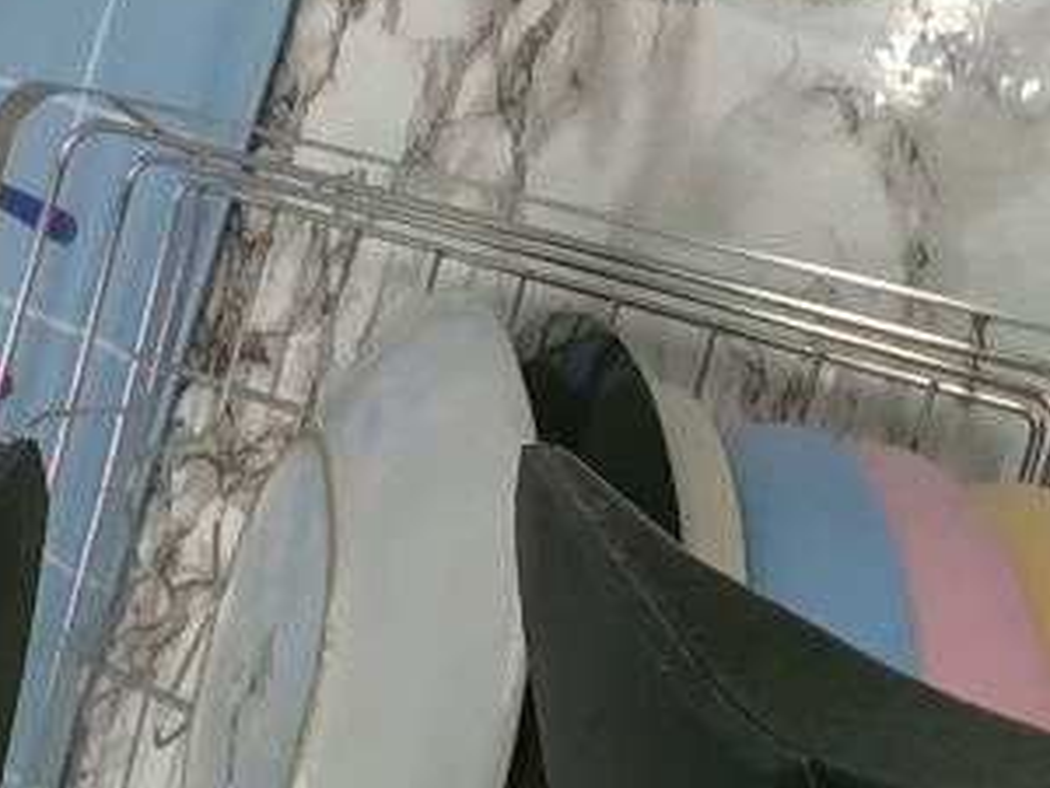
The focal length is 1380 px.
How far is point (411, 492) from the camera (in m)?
0.30
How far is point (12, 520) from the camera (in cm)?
13.4
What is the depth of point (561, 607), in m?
0.12
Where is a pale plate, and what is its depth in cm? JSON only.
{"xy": [369, 656], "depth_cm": 28.2}
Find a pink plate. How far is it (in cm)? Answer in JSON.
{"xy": [981, 656], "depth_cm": 23.8}
